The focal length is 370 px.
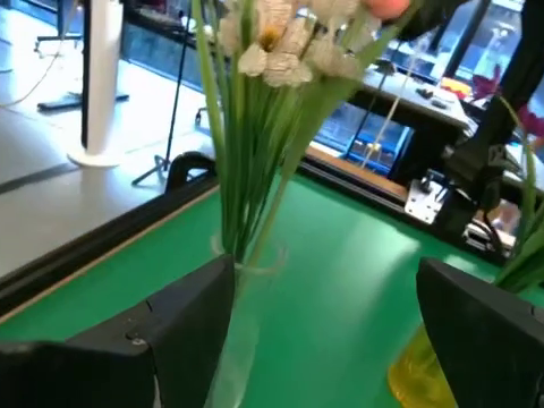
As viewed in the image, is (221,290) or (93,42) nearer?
(221,290)

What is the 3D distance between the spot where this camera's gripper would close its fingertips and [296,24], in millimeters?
116

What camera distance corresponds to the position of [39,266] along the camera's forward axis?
1.101 ft

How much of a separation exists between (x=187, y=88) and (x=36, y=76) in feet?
4.10

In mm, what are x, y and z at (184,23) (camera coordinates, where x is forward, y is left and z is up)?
(2160, 504, 1047)

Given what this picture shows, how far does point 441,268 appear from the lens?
0.09 metres

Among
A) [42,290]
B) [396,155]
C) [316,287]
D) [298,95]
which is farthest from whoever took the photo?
[396,155]

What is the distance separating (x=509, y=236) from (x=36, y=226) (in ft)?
5.99

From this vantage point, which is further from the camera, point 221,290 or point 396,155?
point 396,155

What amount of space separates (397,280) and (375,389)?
0.18m

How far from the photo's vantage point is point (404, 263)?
52.5 centimetres

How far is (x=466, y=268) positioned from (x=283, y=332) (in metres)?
0.36

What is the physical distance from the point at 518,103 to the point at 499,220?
0.717 ft

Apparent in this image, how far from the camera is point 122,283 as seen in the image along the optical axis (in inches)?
14.32

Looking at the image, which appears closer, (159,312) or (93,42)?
(159,312)

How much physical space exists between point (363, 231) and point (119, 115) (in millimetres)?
2777

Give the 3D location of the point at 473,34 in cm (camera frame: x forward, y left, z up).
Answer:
(266.5, -151.8, 127.8)

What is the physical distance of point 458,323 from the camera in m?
0.08

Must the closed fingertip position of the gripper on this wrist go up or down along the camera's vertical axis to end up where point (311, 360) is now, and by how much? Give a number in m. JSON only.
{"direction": "down", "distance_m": 0.127}

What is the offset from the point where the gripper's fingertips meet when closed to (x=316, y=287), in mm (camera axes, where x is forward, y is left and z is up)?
(323, -37, -78)

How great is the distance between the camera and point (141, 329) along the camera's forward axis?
0.209 feet

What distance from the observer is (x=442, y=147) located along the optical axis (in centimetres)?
89.3

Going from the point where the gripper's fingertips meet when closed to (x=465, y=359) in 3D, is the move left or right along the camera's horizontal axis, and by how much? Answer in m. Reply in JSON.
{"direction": "right", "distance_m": 0.027}

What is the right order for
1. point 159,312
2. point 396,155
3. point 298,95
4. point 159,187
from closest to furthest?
point 159,312 → point 298,95 → point 396,155 → point 159,187

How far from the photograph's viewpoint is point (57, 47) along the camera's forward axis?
3.61 m

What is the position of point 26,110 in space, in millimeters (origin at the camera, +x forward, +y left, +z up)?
(2583, 1659, 634)

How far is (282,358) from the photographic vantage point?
33.6 centimetres
